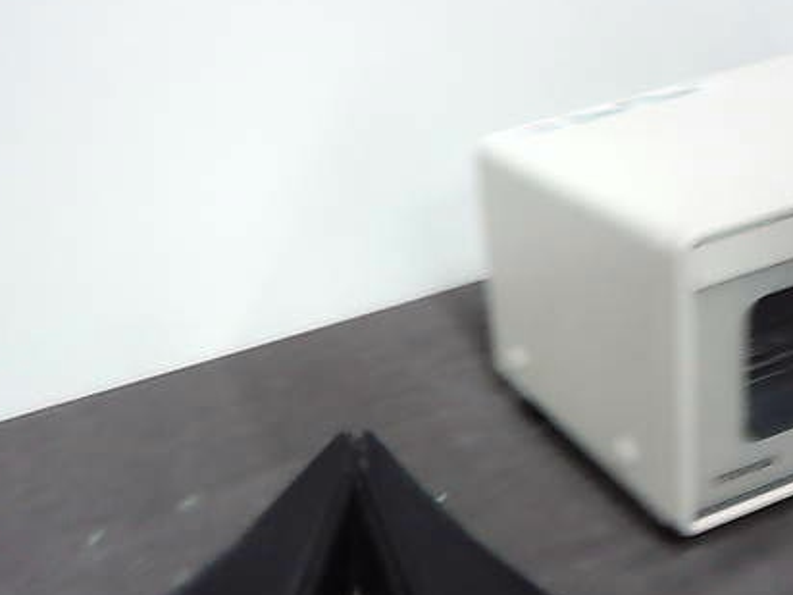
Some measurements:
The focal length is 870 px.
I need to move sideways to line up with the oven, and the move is 15.3 cm right.
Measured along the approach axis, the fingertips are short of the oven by 27.8 cm.
